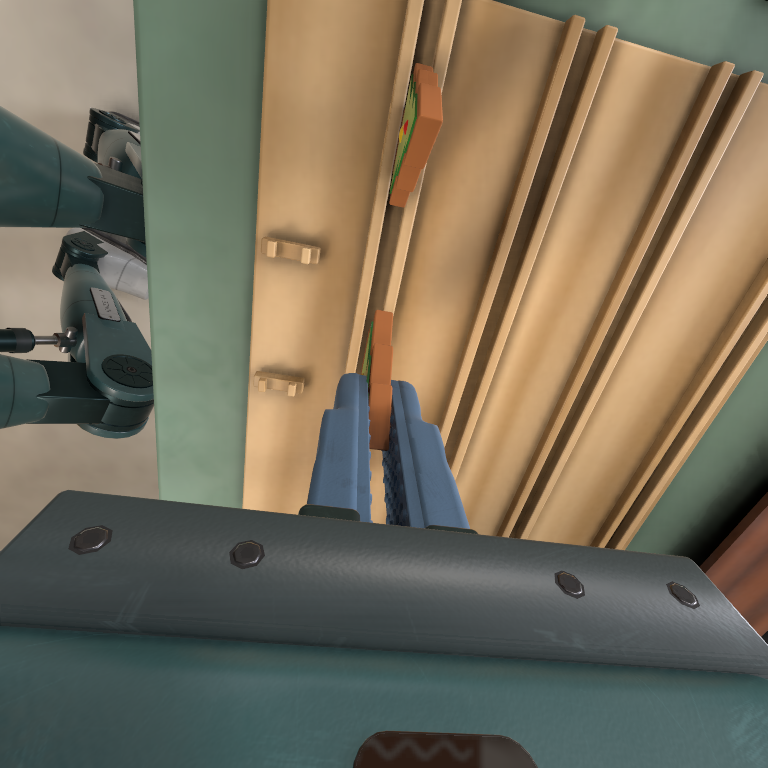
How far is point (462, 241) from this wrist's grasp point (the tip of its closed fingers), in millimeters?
113

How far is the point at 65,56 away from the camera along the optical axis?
72.2 cm

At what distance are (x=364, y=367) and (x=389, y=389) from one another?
0.032 m

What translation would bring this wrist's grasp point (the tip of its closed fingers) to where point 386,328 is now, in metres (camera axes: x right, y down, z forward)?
(0.005, -0.029, 0.008)

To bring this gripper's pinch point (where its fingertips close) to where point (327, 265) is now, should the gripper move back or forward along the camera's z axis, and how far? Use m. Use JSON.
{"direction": "forward", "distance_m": 0.061}

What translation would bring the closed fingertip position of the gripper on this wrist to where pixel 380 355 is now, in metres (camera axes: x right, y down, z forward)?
(0.003, -0.017, -0.007)

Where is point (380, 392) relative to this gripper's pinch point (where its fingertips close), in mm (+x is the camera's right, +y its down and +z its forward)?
(3, -3, -19)

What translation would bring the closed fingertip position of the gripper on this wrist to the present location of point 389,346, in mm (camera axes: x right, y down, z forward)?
(6, -20, -5)

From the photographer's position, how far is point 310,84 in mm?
176

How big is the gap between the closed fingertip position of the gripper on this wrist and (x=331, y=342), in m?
0.091

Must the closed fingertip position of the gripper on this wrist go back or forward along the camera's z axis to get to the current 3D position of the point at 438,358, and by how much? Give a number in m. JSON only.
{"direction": "forward", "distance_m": 0.089}

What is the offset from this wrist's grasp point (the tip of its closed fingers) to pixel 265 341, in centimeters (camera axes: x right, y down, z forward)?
(-6.7, -3.2, 7.9)

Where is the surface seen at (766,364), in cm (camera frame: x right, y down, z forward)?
(26.7, -1.4, 26.7)

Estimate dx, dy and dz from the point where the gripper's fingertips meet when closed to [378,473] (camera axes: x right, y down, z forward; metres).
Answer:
(0.000, 0.060, 0.129)

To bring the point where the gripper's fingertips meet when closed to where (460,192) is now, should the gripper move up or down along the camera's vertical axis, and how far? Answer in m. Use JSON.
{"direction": "up", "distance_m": 0.106}

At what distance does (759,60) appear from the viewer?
0.620 feet

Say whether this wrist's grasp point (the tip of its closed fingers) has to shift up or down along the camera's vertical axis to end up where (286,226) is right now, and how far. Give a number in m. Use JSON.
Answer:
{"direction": "up", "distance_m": 0.089}

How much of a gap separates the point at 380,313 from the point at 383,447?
0.065 m

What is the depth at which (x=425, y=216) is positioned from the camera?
204 millimetres
